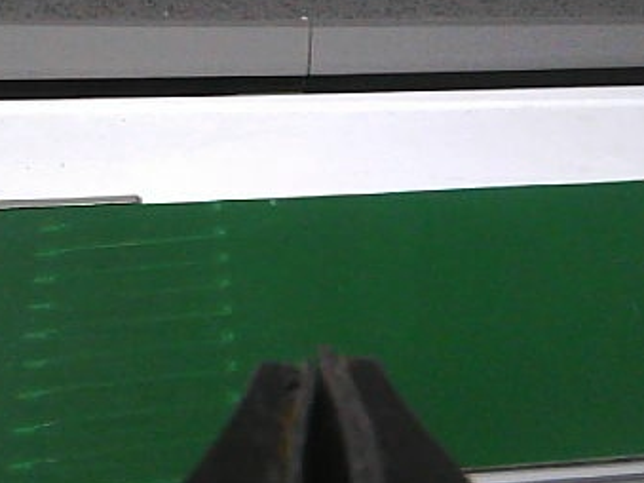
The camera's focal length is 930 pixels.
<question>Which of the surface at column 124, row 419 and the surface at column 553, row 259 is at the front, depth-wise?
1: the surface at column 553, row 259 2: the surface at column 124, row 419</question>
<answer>2: the surface at column 124, row 419</answer>
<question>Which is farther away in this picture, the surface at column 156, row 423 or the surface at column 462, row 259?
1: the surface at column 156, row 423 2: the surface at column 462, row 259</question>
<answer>2: the surface at column 462, row 259</answer>
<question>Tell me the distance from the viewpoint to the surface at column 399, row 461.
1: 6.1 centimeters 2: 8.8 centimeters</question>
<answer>2: 8.8 centimeters</answer>
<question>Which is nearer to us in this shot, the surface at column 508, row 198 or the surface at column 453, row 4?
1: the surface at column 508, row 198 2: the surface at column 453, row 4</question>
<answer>1: the surface at column 508, row 198</answer>
